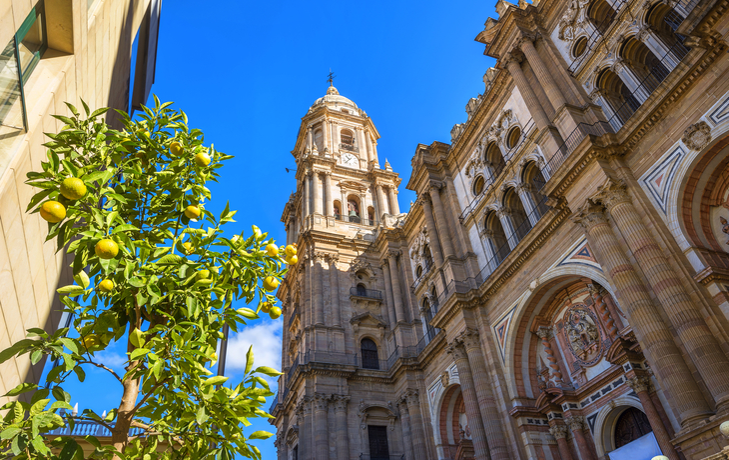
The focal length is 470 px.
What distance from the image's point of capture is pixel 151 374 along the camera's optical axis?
365 centimetres

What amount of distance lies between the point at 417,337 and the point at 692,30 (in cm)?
2012

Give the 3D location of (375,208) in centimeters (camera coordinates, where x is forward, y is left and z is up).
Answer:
(3841, -95, 177)

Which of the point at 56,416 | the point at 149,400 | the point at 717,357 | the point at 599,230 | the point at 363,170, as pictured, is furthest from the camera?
the point at 363,170

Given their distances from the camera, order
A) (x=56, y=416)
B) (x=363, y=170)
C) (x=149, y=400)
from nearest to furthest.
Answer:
1. (x=56, y=416)
2. (x=149, y=400)
3. (x=363, y=170)

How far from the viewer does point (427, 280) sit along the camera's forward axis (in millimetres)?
26312

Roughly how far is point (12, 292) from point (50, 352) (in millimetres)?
2116

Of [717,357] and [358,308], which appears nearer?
[717,357]

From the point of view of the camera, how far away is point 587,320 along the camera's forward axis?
15953 mm

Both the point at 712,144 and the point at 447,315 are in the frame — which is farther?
the point at 447,315

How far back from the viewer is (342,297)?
3052cm

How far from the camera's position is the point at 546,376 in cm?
1725

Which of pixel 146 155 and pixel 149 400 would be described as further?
pixel 146 155

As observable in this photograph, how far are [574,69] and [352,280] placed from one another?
62.2 ft

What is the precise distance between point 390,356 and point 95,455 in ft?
84.6

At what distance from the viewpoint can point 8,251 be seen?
15.9ft

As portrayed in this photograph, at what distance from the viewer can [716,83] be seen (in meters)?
12.0

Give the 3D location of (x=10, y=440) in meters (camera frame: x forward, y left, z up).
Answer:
(3.26, 2.47, -1.47)

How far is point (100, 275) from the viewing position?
3863 millimetres

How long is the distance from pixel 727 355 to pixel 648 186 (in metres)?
5.01

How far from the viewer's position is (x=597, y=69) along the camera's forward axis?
16906 mm

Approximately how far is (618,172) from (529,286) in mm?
5274

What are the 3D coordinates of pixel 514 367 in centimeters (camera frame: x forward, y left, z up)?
(1770, -570, -521)
